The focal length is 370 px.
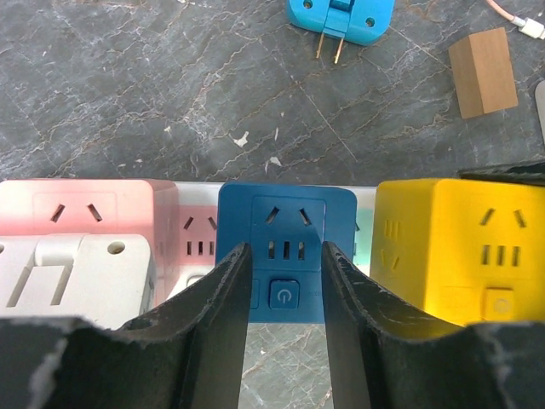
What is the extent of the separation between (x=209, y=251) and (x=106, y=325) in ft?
0.328

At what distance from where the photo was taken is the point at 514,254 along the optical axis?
5.29 inches

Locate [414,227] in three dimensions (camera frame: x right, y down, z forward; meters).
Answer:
(0.057, 0.009, 0.144)

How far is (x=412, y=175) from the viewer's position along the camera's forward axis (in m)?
0.250

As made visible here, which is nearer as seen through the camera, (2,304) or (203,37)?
(2,304)

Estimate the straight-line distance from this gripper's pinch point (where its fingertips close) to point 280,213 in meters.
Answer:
0.016

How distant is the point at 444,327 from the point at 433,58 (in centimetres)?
22.8

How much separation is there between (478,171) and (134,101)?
7.68 inches

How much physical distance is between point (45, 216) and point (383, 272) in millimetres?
145

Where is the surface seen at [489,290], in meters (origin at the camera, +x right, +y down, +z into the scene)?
(0.081, 0.032, 0.133)

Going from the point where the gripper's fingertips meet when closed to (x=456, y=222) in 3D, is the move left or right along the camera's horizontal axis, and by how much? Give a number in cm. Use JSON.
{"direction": "right", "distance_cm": 6.3}

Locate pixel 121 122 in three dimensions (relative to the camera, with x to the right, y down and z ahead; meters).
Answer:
(-0.092, -0.050, 0.230)

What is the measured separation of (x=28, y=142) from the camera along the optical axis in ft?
0.741

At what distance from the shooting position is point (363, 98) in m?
0.242

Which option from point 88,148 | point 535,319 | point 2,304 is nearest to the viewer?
point 2,304

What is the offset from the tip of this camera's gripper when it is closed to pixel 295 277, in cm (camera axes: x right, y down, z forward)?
(0.5, 1.2, 0.7)

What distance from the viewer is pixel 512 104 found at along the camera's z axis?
0.226m

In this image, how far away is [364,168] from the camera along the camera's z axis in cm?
24.6

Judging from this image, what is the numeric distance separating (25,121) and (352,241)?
204 millimetres

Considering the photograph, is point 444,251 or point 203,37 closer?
point 444,251

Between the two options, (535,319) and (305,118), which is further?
(305,118)

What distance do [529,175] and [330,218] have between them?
7.7 centimetres

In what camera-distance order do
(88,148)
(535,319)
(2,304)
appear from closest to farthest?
(2,304) → (535,319) → (88,148)

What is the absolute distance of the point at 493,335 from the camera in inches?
1.31

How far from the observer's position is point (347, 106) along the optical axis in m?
0.242

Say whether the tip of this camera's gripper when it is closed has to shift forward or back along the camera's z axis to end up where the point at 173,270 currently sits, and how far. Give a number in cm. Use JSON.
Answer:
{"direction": "forward", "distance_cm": 3.5}

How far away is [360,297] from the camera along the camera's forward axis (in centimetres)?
8.9
